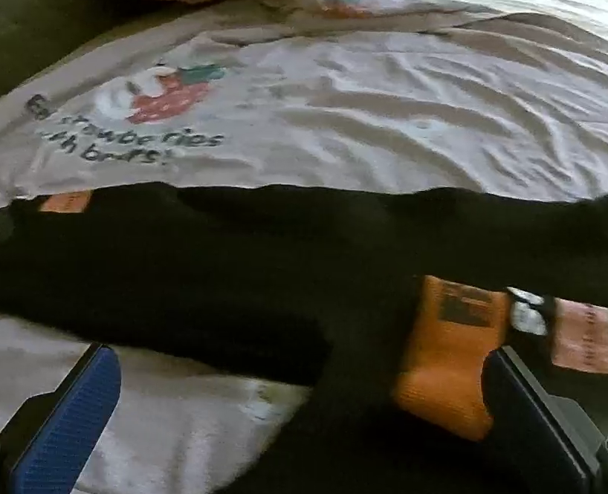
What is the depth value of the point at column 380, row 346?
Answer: I'd estimate 9.0in.
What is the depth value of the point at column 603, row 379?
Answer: I'd estimate 8.2in.
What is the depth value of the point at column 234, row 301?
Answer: I'd estimate 10.0in.
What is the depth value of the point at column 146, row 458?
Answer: I'd estimate 7.9in.
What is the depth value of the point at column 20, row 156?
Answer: I'd estimate 15.0in.
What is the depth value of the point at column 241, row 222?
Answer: I'd estimate 11.8in.
